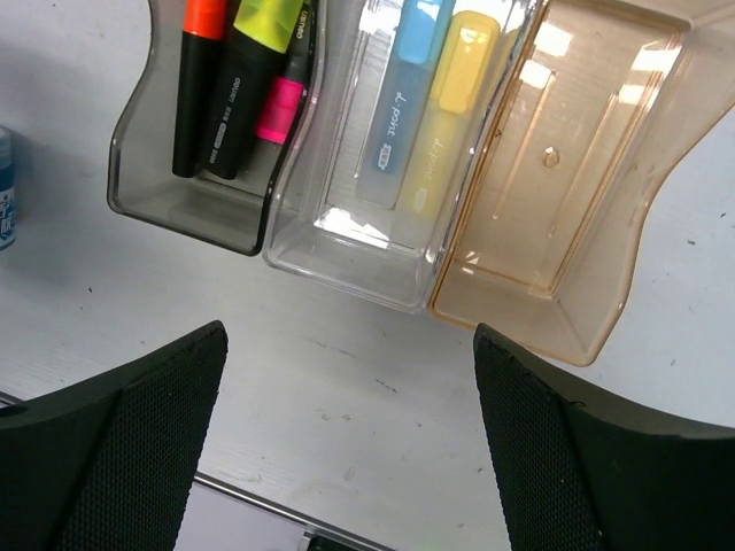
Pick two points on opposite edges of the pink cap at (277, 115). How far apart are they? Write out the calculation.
Physical size ≈ 3.3 cm
Edges: (268, 140), (291, 79)
Size in the image = sqrt((291 - 268)^2 + (140 - 79)^2) = 65 px
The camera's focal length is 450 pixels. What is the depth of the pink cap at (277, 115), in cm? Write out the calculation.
Depth = focal length * physical size / size in the image = 450 * 3.3 / 65 = 22.8 cm
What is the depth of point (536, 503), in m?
0.094
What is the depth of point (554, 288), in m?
0.261
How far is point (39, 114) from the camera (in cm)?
27.4
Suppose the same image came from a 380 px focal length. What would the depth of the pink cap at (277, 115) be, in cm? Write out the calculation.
Depth = focal length * physical size / size in the image = 380 * 3.3 / 65 = 19.3 cm
